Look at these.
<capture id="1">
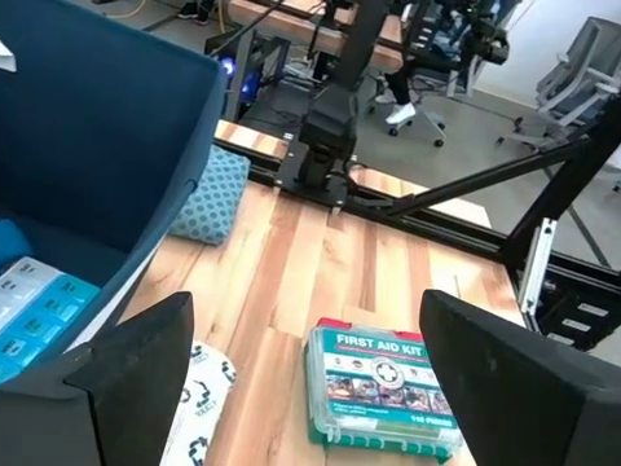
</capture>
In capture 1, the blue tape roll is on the left.
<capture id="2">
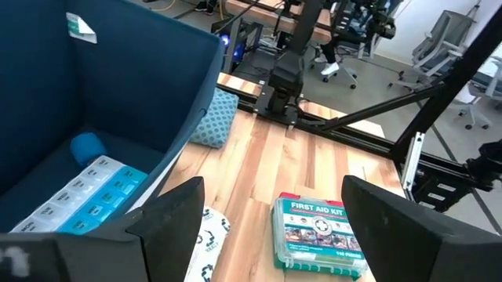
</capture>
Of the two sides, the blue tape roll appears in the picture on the left.
